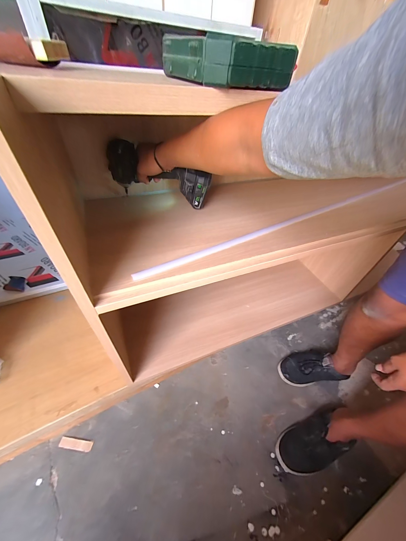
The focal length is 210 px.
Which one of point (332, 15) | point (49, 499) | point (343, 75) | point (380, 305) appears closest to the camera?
point (343, 75)

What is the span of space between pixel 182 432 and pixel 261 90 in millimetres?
821

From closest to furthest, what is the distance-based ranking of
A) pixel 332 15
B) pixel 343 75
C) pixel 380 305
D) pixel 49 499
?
1. pixel 343 75
2. pixel 380 305
3. pixel 49 499
4. pixel 332 15

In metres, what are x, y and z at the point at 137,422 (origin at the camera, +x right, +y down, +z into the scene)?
(-0.198, 0.459, 0.631)

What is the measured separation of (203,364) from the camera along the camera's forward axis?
76.6 cm

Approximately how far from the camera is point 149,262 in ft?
1.40

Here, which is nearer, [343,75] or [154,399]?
[343,75]

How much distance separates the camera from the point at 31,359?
0.69 meters

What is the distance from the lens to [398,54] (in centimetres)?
12.7

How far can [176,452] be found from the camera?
0.59 m

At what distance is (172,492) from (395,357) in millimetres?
615

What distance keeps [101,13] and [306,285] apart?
103.4 cm

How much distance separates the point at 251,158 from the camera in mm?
262

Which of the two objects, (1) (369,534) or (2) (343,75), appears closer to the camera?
(2) (343,75)

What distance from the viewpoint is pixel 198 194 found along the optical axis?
19.93 inches

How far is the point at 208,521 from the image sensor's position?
50.4 cm

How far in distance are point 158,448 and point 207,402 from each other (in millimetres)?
185

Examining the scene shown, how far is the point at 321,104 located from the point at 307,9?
0.78 m

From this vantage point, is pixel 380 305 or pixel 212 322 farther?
pixel 212 322

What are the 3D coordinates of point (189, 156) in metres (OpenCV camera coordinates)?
(-0.022, -0.187, 0.344)

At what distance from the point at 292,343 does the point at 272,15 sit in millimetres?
1150

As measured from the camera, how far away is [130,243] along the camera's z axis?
0.47m

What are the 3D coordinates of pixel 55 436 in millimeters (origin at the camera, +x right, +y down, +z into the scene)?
(-419, 472, 595)
